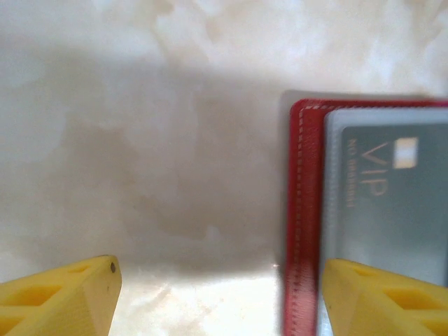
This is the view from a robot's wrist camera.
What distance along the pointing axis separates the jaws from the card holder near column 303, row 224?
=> Roughly 20 millimeters.
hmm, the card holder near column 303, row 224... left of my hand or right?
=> Right, as far as I can tell.
